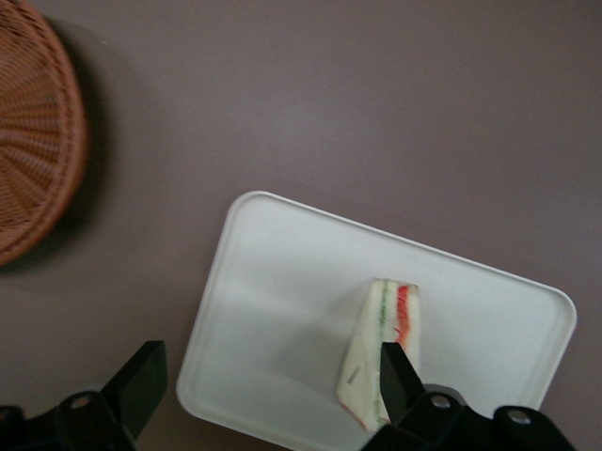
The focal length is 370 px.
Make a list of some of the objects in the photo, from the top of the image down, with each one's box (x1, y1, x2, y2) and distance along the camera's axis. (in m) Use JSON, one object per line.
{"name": "brown wicker basket", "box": [0, 0, 87, 265], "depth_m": 0.377}
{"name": "white rectangular tray", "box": [177, 192, 577, 451], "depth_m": 0.394}

